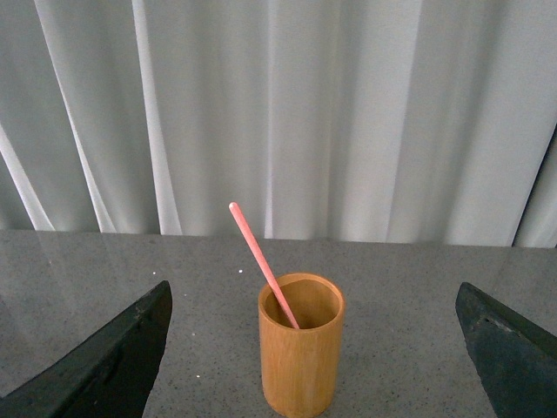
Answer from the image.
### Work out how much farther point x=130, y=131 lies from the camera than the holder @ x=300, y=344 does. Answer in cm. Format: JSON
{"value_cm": 29.7}

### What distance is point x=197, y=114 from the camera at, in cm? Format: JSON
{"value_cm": 54.2}

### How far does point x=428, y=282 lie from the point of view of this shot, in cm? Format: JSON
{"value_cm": 54.2}

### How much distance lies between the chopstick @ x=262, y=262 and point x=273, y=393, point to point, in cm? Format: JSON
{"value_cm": 13.7}

